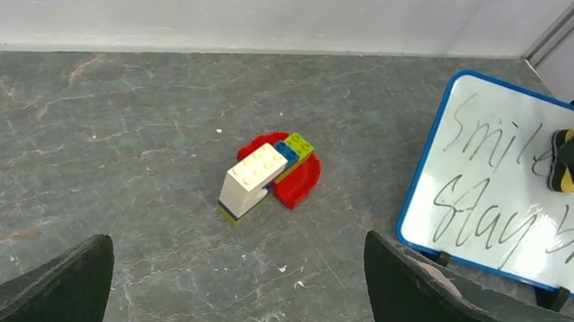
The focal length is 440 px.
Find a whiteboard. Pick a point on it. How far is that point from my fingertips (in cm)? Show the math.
Where the fingertips would meet: pixel (237, 244), depth ≈ 14.9 cm
Whiteboard: pixel (547, 238), depth ≈ 51.4 cm
Forward = object depth - fingertip depth = 51.4 - 14.9 = 36.5 cm
Right of the fingertips ≈ 36.6 cm
Down from the fingertips ≈ 3.9 cm
Straight-line distance = √(forward² + right² + down²) = √(36.5² + 36.6² + 3.9²) = 51.8 cm
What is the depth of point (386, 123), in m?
0.649
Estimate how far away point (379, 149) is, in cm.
61.8
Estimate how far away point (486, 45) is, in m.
0.805
